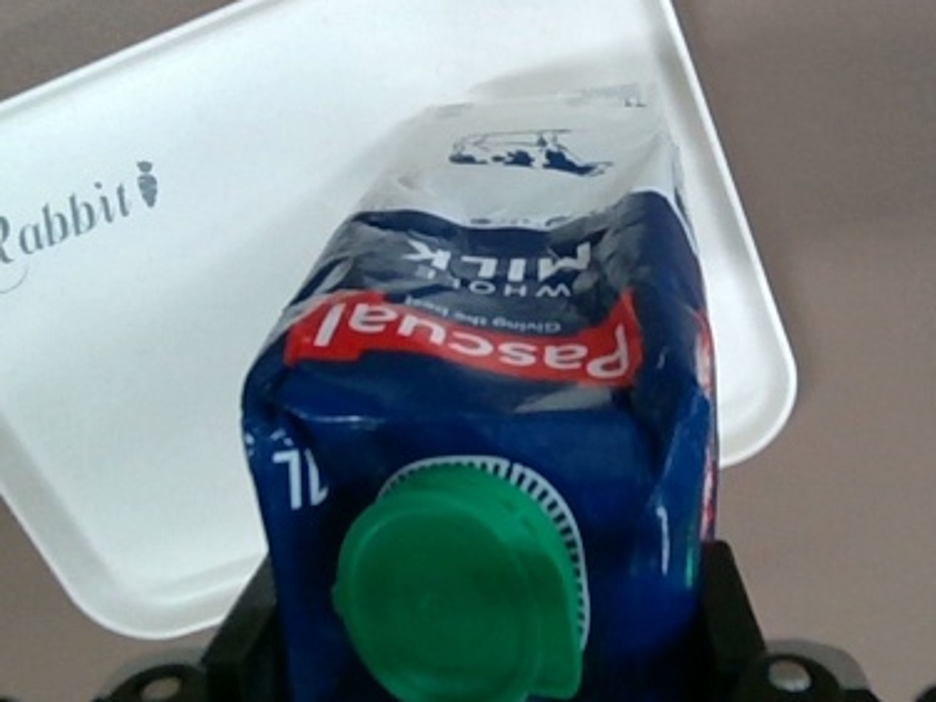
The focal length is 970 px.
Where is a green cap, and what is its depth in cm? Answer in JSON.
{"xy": [454, 593], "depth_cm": 12.3}
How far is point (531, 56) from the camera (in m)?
0.322
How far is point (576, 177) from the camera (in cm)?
22.4
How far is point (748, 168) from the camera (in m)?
0.340
